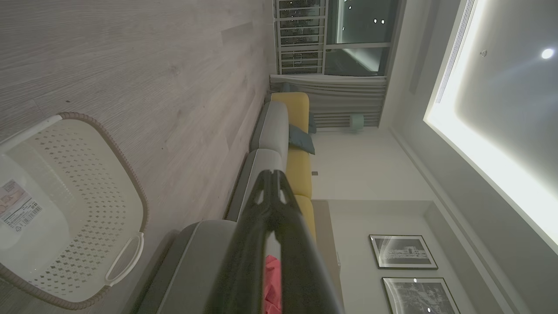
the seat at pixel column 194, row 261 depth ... 683 millimetres
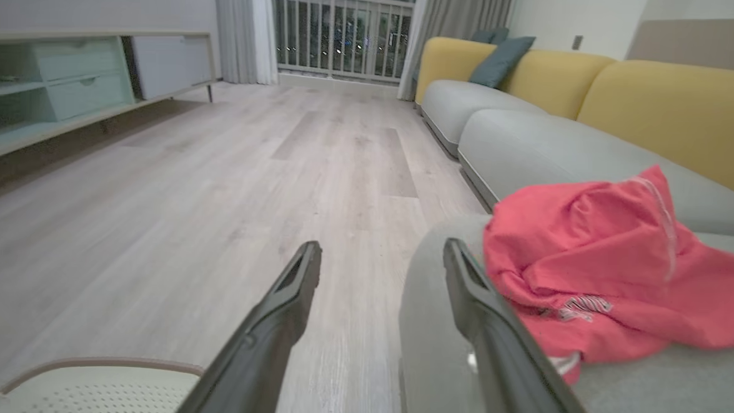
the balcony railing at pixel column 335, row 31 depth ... 3988 millimetres
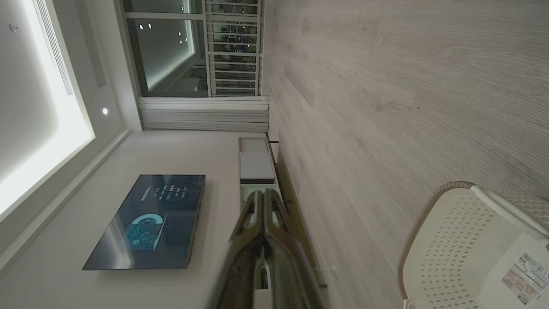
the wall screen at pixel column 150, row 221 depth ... 2078 millimetres
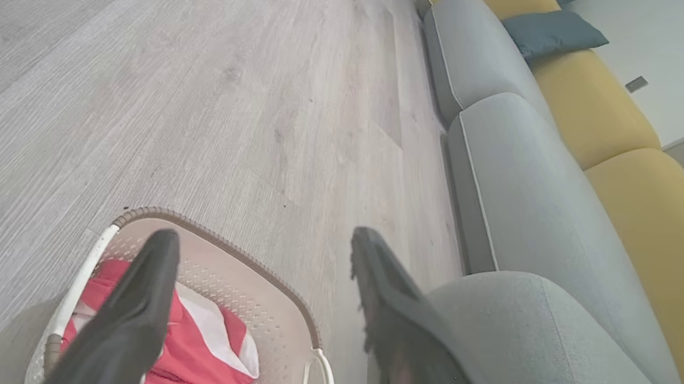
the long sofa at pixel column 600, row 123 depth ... 2256 millimetres
